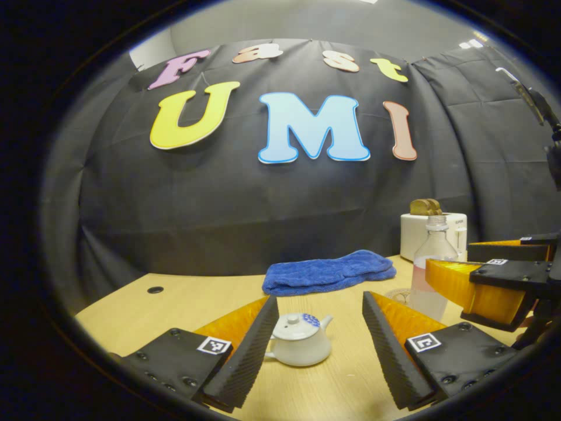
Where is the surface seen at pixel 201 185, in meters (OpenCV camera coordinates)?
(-0.248, -0.087, 0.539)

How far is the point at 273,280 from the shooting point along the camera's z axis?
40.9cm

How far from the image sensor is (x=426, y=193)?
570mm

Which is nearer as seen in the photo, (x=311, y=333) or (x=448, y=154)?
(x=311, y=333)

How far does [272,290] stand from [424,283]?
32.6 cm

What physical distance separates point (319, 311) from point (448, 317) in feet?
0.801

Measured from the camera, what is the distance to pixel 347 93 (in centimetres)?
57.0

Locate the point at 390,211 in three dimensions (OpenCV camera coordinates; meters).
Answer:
(0.372, 0.003, 0.560)

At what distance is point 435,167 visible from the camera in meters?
0.555

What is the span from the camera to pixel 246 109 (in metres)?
0.565

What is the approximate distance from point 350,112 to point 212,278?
2.608ft

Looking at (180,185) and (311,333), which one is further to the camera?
(180,185)

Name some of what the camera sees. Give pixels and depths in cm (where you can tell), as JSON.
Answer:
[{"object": "small white teapot", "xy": [298, 340], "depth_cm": 15.6}, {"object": "bottle", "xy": [420, 280], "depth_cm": 16.3}, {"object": "wooden table", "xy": [317, 392]}]

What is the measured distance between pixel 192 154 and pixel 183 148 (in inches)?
1.87

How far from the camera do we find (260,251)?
0.546 metres

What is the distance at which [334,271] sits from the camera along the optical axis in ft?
1.456

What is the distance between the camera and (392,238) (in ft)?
1.833

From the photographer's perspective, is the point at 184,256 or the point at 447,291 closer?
the point at 447,291
